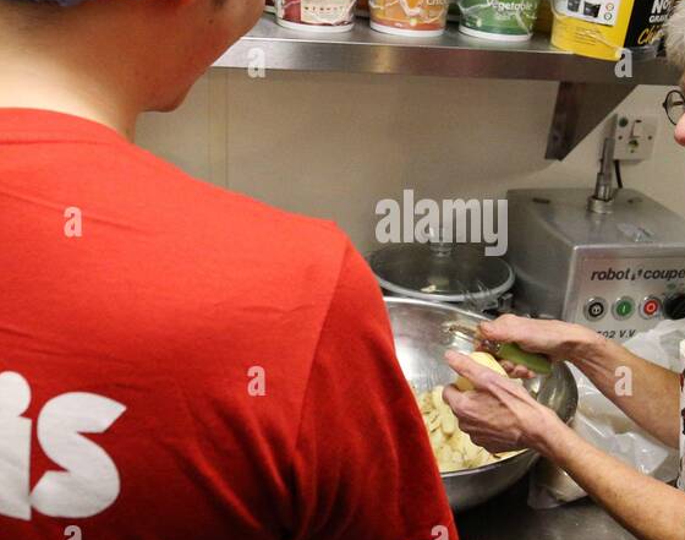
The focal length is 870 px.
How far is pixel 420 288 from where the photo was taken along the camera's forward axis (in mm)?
1656

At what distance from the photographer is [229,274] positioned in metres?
0.54

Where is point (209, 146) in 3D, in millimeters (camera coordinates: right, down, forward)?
(-234, -223, 1616)

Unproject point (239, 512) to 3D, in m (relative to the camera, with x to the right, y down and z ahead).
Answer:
(-0.07, 0.16, 0.60)

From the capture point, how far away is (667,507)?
0.93 meters

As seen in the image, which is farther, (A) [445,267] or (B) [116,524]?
(A) [445,267]

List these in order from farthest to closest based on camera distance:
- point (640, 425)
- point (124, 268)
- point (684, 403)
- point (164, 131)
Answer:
1. point (164, 131)
2. point (640, 425)
3. point (684, 403)
4. point (124, 268)

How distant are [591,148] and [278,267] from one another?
135 centimetres

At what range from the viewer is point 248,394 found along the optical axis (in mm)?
556

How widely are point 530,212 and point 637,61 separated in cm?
42

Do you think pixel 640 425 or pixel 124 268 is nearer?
pixel 124 268

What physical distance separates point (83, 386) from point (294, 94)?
1136 millimetres

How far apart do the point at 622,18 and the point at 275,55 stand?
0.51 metres

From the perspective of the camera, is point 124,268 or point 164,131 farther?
point 164,131

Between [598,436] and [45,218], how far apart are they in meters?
1.05

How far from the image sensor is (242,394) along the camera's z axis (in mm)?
554

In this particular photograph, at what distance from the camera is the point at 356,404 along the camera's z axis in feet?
2.01

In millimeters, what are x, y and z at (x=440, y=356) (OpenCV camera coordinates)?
(173, 150, 1490)

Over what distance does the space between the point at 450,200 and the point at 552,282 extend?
0.29 metres

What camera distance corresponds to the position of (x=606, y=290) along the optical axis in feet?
4.97

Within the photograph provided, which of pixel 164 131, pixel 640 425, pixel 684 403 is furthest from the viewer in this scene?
pixel 164 131

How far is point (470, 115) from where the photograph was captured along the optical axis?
66.4 inches

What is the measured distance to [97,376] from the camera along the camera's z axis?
0.54 metres
